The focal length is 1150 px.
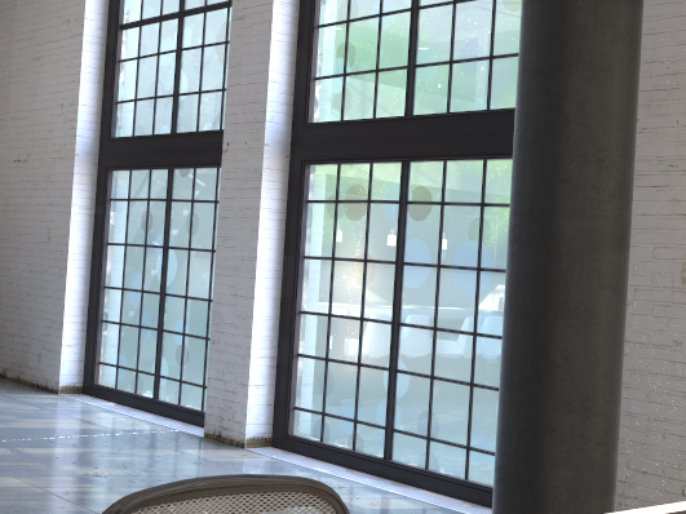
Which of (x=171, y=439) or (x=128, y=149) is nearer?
(x=171, y=439)

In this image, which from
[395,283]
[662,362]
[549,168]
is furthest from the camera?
[395,283]

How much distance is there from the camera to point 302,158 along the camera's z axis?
28.9ft

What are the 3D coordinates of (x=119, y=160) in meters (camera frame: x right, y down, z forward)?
(-2.14, -0.92, 10.88)

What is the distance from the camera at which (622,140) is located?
4.91 m

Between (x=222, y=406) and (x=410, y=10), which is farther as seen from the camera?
(x=222, y=406)

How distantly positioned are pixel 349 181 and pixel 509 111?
1.61m

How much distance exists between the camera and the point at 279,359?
29.2 feet

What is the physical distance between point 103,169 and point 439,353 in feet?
15.6

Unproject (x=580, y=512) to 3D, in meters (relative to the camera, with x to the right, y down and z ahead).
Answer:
(0.99, 1.06, 4.87)

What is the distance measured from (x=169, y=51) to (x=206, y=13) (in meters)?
0.61

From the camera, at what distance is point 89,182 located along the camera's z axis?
1113 cm

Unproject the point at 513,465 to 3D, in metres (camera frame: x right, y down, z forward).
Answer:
(0.73, 0.89, 4.96)

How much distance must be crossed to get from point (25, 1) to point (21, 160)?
5.63 feet

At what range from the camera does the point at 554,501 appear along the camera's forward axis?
191 inches

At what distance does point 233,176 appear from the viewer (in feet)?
29.6

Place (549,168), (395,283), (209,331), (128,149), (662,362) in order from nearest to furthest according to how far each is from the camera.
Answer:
(549,168), (662,362), (395,283), (209,331), (128,149)

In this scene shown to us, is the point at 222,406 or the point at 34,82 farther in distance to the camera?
the point at 34,82

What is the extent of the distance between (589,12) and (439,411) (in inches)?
139

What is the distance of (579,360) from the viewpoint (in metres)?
4.86

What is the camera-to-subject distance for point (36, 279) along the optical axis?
1149cm

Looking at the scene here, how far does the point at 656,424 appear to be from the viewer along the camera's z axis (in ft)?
20.0

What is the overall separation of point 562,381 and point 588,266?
0.49 meters
